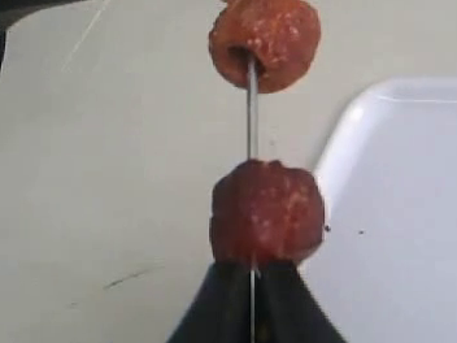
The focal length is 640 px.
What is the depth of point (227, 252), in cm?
11.0
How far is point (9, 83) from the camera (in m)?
0.943
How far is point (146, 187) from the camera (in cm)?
51.2
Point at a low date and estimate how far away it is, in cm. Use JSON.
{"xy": [268, 212], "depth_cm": 10.8}
